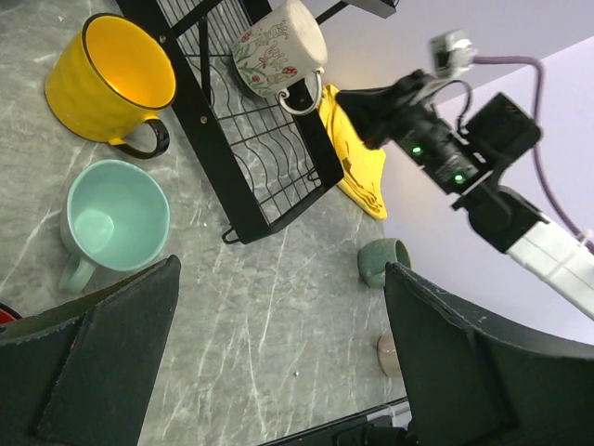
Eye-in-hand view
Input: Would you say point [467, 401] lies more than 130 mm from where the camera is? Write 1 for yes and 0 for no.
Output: 0
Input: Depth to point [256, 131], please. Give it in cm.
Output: approx. 58.6 cm
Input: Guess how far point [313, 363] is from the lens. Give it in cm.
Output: approx. 54.5 cm
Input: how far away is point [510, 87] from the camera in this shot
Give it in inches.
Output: approx. 34.4 in
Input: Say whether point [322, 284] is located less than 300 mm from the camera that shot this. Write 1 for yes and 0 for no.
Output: 0
